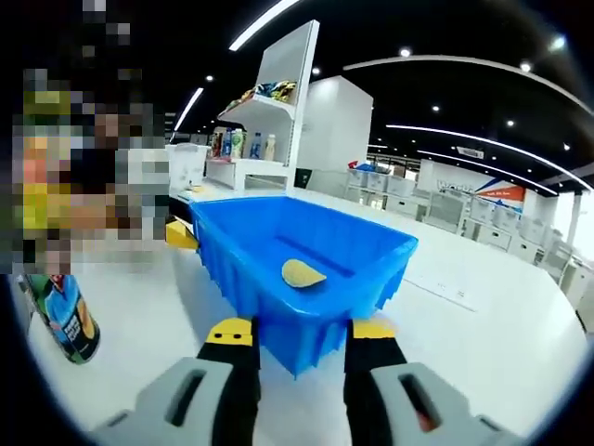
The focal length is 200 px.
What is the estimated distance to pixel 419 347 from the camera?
5.91 inches

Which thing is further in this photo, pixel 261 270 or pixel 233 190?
pixel 233 190

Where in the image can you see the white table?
(483,325)

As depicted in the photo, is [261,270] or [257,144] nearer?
[261,270]

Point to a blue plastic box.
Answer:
(243, 243)

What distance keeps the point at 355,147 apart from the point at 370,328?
11.133 feet

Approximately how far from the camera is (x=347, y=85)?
2.54 metres

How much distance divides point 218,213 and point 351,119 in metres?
3.20

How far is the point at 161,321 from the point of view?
13.8 cm

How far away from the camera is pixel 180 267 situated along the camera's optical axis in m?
0.24

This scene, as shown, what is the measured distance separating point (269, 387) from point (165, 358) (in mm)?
91

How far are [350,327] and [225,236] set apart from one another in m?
0.11

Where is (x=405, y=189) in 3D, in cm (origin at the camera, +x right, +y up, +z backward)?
(120.0, 42.2, -216.3)

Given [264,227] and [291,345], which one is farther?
[264,227]

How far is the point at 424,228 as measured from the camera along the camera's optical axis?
2.280ft

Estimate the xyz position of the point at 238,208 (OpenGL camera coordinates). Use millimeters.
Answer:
(-97, 21, -268)

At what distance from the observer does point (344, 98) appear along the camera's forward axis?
2.59 m

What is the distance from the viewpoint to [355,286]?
0.10 m

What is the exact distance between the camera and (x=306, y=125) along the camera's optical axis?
9.520 feet
